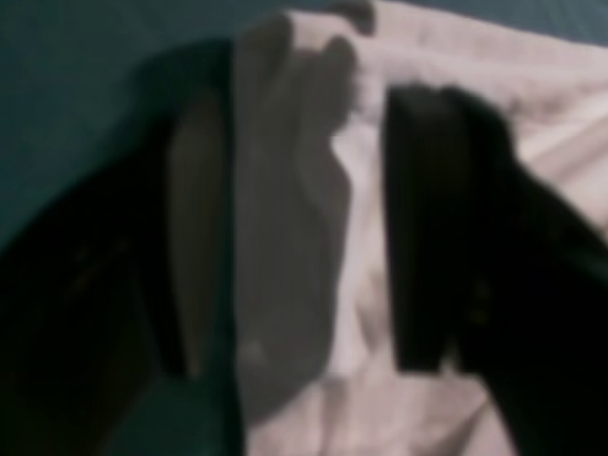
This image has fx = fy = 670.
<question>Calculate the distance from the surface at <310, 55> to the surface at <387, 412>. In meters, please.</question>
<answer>0.122 m</answer>
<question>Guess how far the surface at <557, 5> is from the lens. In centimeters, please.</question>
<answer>30.1 cm</answer>
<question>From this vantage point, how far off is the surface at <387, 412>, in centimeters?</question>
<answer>22.6 cm</answer>
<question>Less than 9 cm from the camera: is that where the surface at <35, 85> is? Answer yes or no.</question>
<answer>no</answer>
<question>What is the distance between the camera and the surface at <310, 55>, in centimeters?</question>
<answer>17.1 cm</answer>
